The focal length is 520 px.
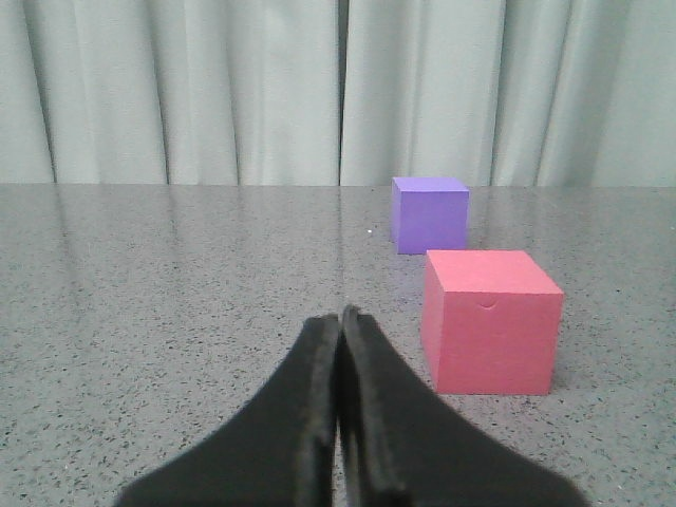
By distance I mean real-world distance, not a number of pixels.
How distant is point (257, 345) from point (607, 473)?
194 mm

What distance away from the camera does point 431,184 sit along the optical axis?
0.480 meters

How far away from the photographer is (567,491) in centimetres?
5.8

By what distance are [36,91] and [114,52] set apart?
12.2cm

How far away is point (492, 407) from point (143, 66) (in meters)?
0.604

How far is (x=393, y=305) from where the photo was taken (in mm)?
372

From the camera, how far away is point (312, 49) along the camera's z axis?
2.186 feet

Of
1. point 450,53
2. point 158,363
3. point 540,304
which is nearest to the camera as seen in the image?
point 540,304

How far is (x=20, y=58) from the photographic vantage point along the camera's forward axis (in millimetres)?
660

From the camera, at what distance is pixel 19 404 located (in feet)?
0.873

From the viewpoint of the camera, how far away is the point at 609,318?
14.05 inches

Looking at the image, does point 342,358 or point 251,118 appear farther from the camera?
point 251,118

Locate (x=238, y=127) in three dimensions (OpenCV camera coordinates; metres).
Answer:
(-0.138, -0.141, 0.710)

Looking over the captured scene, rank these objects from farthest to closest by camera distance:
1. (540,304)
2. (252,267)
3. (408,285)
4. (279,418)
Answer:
1. (252,267)
2. (408,285)
3. (540,304)
4. (279,418)

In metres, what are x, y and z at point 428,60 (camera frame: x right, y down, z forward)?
(0.115, -0.218, 0.671)

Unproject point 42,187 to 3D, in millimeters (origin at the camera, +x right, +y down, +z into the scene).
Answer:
(-404, -58, 712)

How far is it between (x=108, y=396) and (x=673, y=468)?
271mm

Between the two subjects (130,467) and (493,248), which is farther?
(493,248)

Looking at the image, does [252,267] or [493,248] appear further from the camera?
[493,248]

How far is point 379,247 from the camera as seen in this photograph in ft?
1.600

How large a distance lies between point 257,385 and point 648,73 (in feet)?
2.223

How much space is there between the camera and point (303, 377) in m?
0.089

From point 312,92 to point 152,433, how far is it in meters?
0.522
